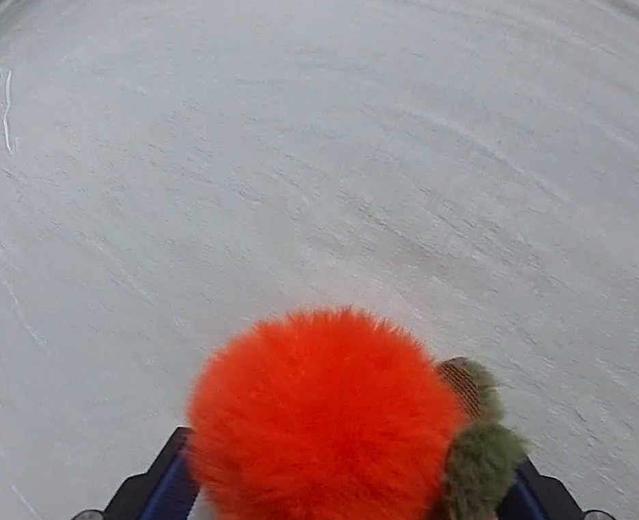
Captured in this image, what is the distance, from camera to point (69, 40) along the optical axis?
273 millimetres

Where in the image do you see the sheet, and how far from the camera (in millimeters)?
(339, 133), 164 millimeters

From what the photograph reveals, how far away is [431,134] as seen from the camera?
0.155 meters

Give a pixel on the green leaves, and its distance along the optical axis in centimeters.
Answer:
(483, 468), 7.5 centimeters

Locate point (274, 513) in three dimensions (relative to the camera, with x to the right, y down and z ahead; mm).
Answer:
(-10, 50, 73)

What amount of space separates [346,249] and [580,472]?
4.26 inches

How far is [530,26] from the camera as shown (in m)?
0.170

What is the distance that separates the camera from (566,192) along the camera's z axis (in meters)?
0.134

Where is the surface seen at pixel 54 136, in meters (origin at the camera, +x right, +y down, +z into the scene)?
(-0.165, -0.084, 0.219)

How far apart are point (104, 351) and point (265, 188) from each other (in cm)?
9.3

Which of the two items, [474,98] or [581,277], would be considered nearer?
[581,277]

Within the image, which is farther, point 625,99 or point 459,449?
point 625,99

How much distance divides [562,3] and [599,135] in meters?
0.104

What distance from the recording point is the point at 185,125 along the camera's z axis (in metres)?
0.187

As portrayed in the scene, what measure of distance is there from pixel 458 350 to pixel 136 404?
118mm

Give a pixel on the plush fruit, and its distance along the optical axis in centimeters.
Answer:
(319,447), 7.5 centimeters

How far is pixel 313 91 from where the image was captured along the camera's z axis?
0.176 m

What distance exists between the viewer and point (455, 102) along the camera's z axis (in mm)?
159

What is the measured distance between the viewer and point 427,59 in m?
0.171
